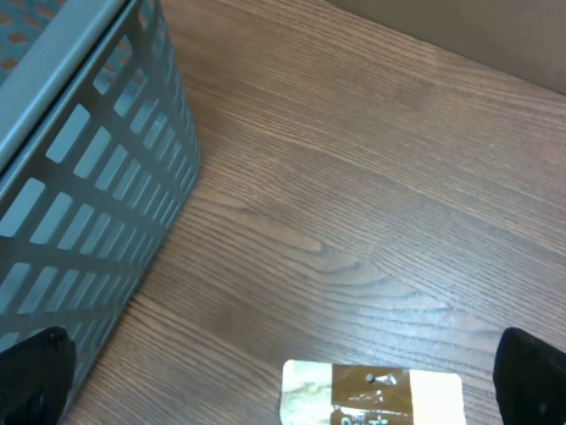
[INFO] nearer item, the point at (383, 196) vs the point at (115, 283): the point at (115, 283)
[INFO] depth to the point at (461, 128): 41.3 cm
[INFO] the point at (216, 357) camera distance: 36.5 cm
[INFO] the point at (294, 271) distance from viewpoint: 38.2 cm
